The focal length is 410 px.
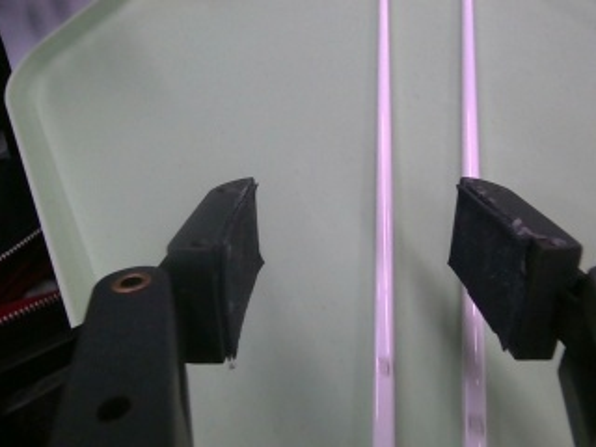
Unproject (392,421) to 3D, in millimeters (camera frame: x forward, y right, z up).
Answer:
(128, 31, -64)

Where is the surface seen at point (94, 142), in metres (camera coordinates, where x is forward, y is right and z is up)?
(0.239, -0.115, 0.046)

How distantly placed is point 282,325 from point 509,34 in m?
0.15

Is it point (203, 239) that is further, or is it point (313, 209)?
point (313, 209)

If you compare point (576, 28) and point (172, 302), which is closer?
point (172, 302)

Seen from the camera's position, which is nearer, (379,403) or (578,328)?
(578,328)

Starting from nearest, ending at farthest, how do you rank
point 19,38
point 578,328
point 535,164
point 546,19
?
1. point 578,328
2. point 535,164
3. point 546,19
4. point 19,38

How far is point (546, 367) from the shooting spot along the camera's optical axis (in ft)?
0.39

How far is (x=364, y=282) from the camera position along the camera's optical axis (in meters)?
0.15

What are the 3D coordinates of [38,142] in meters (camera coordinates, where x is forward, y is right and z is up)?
(0.251, -0.152, 0.048)

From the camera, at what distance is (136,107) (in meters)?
0.24

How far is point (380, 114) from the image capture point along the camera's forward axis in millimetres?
175

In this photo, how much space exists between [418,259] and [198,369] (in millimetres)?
95

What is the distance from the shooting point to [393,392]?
13.1cm

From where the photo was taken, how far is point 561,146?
5.53 inches

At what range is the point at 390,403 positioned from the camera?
0.428 ft

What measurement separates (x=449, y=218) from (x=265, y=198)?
0.08 meters

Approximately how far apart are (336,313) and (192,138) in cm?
12.0

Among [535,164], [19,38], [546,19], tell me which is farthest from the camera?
[19,38]

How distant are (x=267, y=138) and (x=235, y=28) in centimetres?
8.4

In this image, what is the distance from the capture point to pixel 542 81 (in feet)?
0.50

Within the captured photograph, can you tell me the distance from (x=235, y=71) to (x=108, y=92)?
8.6cm

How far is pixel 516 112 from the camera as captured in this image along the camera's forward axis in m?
0.15
